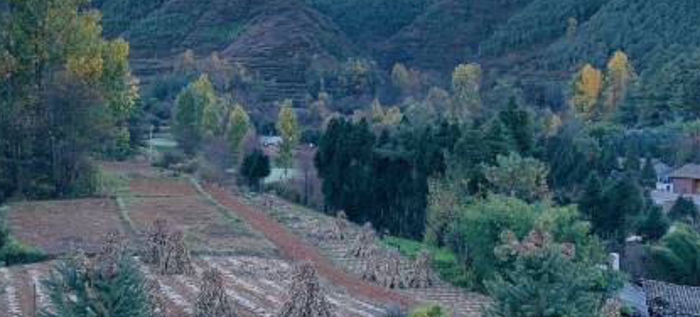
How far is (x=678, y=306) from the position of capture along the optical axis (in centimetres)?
1995

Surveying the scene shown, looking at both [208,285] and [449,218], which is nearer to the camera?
[208,285]

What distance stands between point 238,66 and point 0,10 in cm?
4871

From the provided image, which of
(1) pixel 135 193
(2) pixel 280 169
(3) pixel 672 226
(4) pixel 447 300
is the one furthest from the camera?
(2) pixel 280 169

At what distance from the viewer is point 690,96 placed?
55.6m

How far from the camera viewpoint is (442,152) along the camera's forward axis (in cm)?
2418

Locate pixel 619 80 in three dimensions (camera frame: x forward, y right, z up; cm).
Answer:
(6268, 2000, 586)

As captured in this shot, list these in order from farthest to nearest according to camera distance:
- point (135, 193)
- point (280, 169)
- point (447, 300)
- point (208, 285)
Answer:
point (280, 169) → point (135, 193) → point (447, 300) → point (208, 285)

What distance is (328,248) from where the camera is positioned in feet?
65.6

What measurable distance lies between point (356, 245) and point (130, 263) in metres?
13.7

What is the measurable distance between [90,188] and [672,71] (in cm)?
4652

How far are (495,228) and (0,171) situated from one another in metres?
13.6

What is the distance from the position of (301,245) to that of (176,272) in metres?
5.54

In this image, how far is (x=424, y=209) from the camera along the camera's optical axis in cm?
2638

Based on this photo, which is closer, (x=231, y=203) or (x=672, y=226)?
(x=231, y=203)

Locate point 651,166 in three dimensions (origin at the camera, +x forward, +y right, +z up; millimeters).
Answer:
(42934, 15281, -405)

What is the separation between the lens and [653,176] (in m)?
42.1

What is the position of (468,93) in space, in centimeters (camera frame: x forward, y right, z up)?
(5798, 825, 460)

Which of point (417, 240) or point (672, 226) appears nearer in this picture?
point (417, 240)

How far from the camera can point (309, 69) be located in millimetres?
76040

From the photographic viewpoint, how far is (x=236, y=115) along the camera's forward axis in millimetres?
36564

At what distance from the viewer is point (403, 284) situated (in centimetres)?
1642

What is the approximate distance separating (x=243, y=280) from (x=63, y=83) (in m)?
9.92
